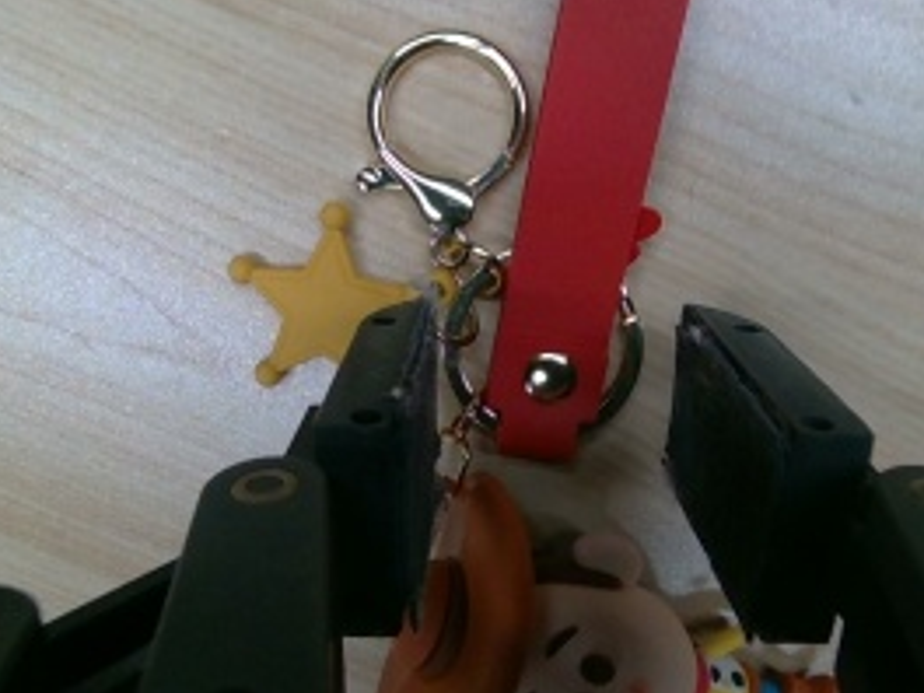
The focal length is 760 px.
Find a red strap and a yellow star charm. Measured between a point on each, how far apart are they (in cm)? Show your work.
Red strap: pixel (600, 131), depth ~ 9.0 cm
Yellow star charm: pixel (323, 295), depth ~ 11.7 cm
Offset in the image plane ~ 4.2 cm
Depth offset = 11.7 - 9.0 = 2.7 cm
Straight-line distance = sqrt(offset in the image plane**2 + depth offset**2) = sqrt(4.2**2 + 2.7**2) = 5.0 cm
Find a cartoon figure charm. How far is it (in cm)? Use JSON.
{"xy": [558, 645], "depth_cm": 10.2}
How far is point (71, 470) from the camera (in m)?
0.123
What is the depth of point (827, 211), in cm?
11.4
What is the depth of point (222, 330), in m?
0.119
